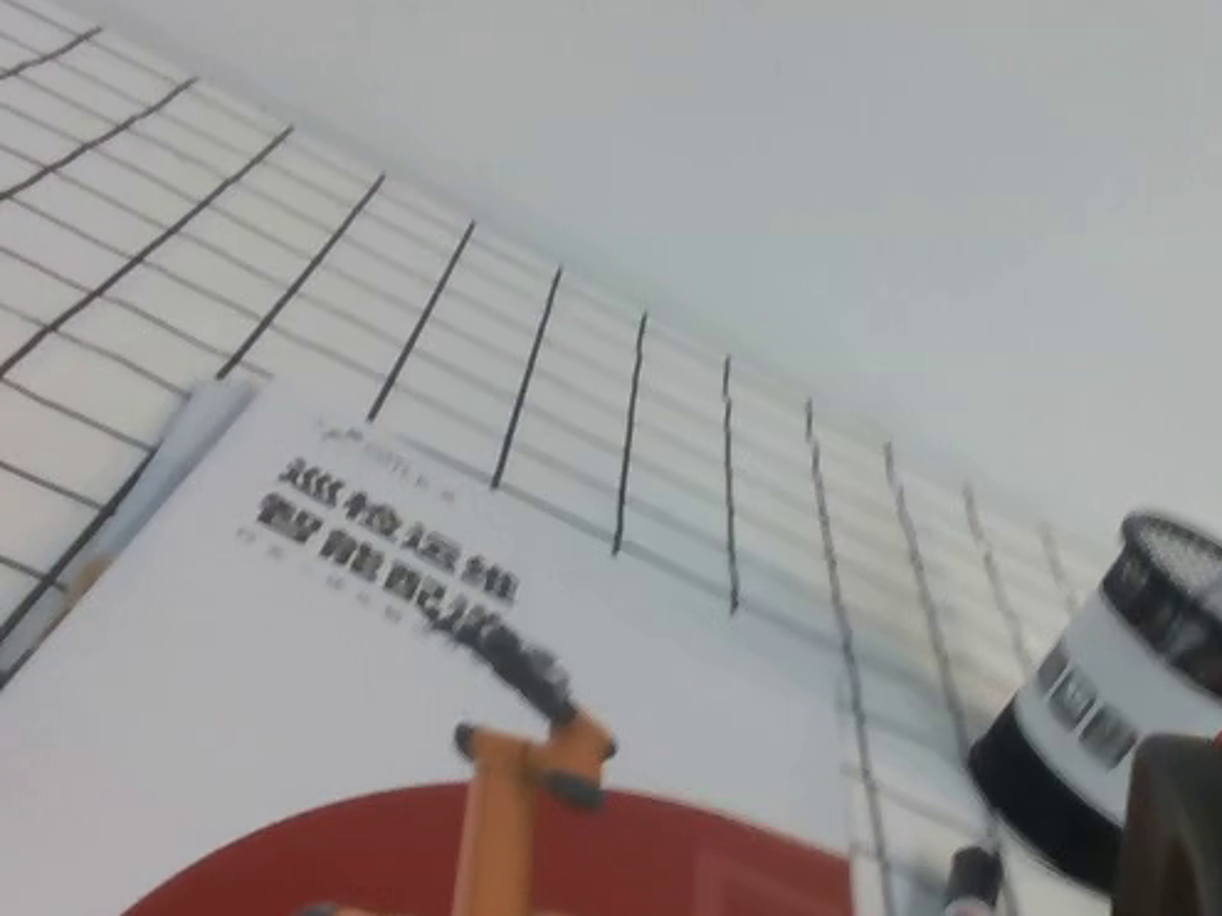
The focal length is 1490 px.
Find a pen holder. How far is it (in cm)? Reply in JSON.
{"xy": [1144, 660], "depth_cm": 47.4}
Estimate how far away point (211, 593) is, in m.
0.380
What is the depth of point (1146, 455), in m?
0.799
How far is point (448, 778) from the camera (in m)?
0.367
